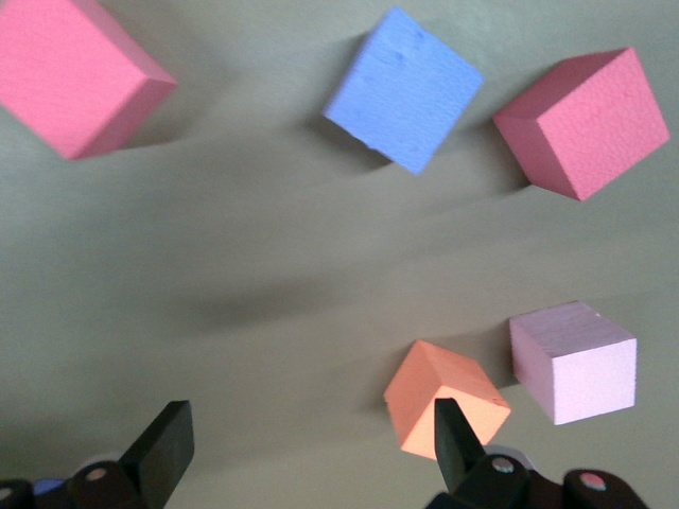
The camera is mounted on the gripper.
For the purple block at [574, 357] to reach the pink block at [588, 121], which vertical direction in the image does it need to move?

up

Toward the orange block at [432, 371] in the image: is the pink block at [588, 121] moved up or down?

down

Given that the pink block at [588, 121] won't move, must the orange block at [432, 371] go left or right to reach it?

right

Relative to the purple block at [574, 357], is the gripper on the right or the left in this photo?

left

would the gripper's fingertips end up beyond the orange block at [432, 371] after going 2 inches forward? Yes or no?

No.

